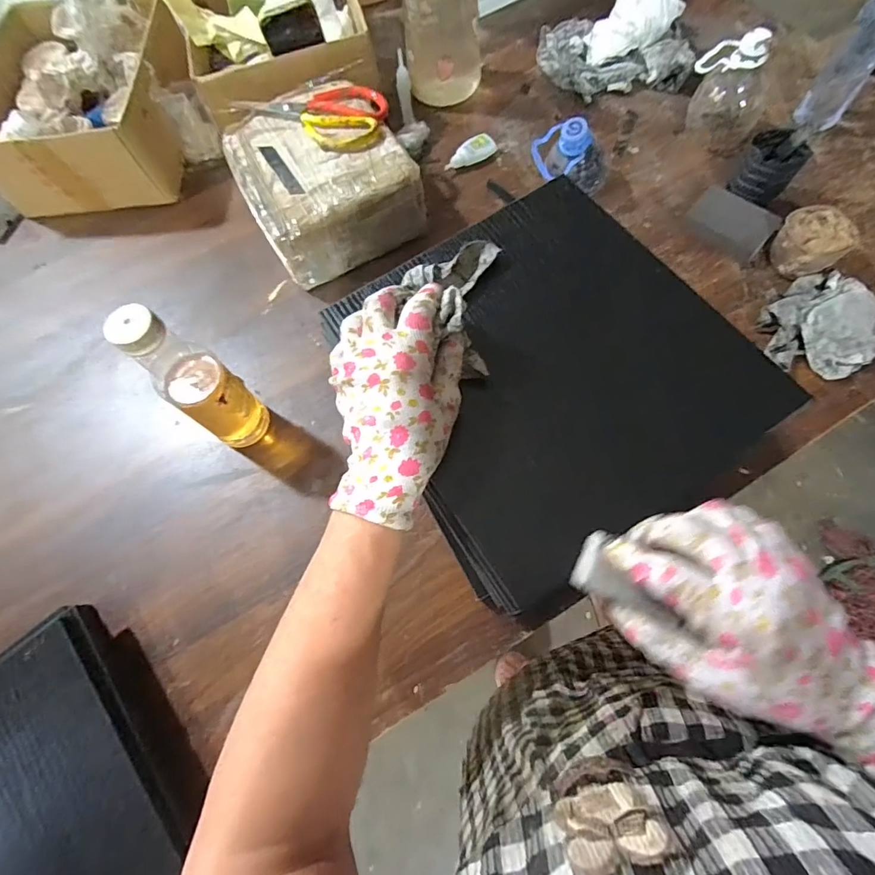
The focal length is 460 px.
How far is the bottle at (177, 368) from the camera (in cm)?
47.4
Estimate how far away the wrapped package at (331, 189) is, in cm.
62.9
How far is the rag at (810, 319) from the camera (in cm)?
53.7
